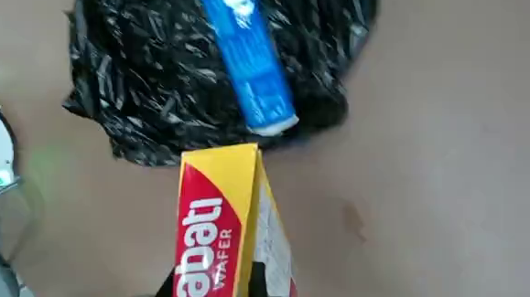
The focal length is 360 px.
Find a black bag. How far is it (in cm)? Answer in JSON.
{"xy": [150, 78], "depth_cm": 47.9}
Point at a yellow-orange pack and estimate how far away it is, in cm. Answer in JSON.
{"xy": [230, 224], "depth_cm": 11.7}
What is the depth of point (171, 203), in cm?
57.1
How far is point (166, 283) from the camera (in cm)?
12.8
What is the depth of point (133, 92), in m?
0.482
